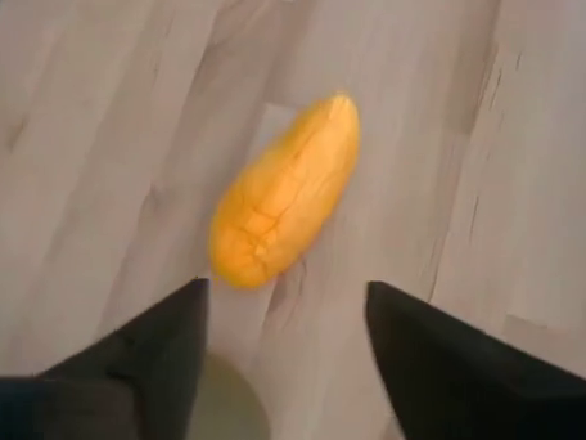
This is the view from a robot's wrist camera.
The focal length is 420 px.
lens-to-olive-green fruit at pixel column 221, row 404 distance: 0.232 m
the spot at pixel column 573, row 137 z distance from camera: 0.291 m
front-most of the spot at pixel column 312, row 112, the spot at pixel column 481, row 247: The spot at pixel column 312, row 112
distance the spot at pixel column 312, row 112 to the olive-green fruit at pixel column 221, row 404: 0.170 m
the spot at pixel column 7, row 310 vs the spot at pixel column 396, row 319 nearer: The spot at pixel column 396, row 319
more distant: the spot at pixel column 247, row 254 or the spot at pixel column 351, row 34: The spot at pixel column 351, row 34
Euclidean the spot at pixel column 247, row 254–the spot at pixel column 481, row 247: 0.152 m
